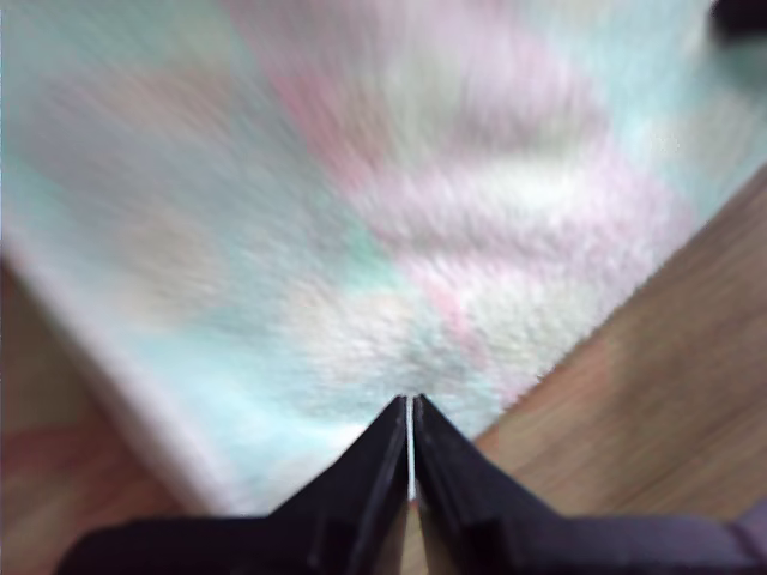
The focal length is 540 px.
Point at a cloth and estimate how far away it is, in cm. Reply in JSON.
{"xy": [294, 212], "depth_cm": 15.1}
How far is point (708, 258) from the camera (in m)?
0.179
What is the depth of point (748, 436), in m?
0.183
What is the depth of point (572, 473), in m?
0.170
